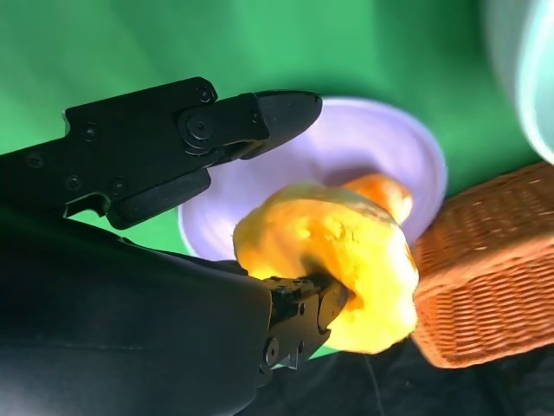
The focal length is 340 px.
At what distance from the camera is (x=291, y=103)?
100 millimetres

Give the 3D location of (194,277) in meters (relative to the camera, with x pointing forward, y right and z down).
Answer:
(0.066, -0.017, 0.014)

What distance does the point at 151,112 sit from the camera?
0.250 ft

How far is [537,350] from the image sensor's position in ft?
2.187

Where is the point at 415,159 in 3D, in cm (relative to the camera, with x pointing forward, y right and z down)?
(23.9, 9.6, -3.5)

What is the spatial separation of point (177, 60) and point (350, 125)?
0.370 feet

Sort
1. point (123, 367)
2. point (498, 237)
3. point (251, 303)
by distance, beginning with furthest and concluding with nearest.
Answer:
point (498, 237)
point (251, 303)
point (123, 367)

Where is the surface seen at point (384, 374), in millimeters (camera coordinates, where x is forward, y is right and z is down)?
(739, 229, 371)

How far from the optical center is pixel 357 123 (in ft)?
0.725

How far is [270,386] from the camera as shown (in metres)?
0.800

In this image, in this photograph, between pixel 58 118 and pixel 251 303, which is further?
pixel 58 118

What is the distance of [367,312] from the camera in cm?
14.8

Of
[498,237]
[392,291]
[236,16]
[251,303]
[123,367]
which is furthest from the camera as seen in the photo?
[498,237]

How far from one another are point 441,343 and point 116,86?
1.118ft

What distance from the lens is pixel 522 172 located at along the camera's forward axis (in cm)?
26.6

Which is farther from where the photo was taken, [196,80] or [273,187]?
[273,187]

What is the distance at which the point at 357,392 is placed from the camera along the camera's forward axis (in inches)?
28.97

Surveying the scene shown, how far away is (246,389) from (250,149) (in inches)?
2.38

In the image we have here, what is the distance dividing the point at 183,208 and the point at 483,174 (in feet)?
0.787

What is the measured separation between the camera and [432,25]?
190mm

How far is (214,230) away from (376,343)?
150mm

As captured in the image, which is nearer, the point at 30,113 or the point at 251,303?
the point at 251,303

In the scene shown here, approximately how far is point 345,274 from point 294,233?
27mm
